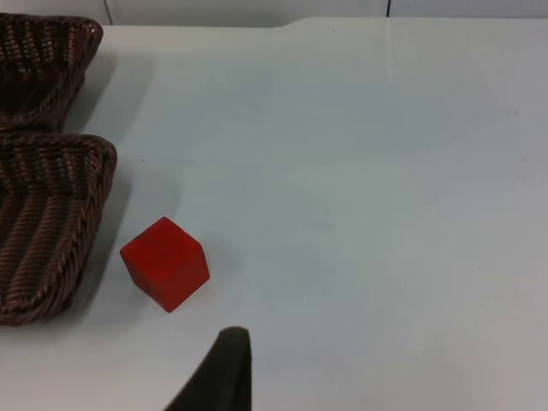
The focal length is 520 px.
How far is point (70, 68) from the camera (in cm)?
56.1
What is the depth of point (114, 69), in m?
0.67
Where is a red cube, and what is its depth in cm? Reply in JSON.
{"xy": [164, 260], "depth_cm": 41.3}
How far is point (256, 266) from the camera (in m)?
0.47
